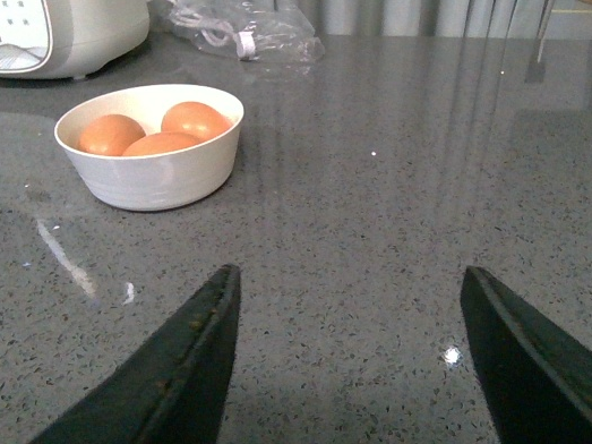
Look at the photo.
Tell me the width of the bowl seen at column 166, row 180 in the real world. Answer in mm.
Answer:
101
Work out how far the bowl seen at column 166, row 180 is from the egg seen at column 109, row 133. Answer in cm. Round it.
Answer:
6
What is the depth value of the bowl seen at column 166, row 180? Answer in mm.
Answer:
264
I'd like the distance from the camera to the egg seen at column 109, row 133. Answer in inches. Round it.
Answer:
11
